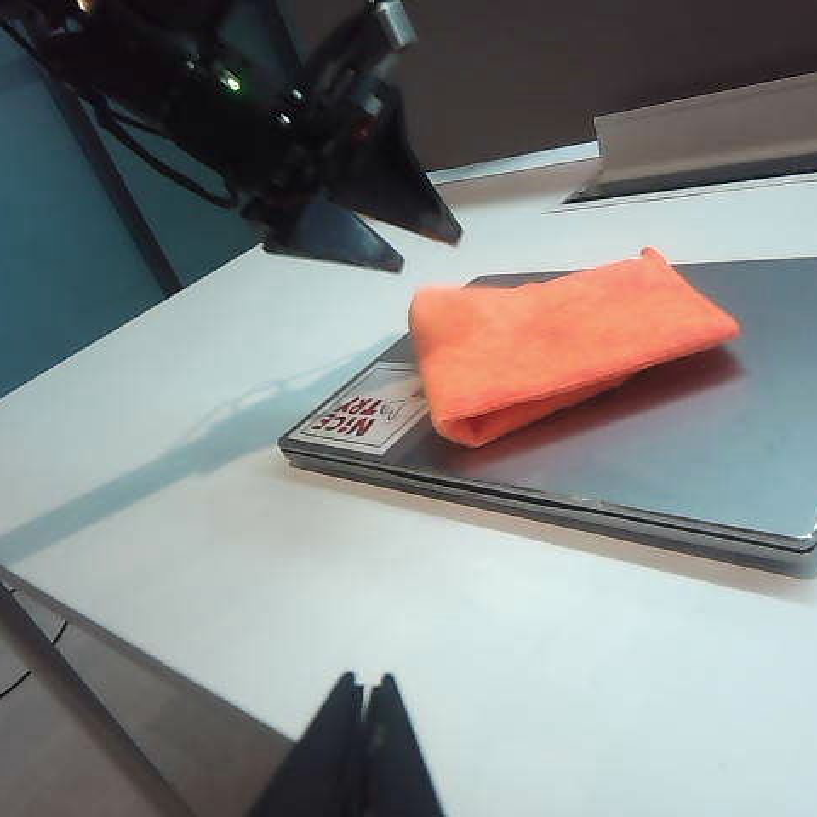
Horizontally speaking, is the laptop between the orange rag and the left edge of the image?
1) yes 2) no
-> 2) no
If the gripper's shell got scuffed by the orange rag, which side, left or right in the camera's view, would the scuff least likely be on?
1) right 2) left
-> 2) left
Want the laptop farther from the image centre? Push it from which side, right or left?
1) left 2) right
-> 1) left
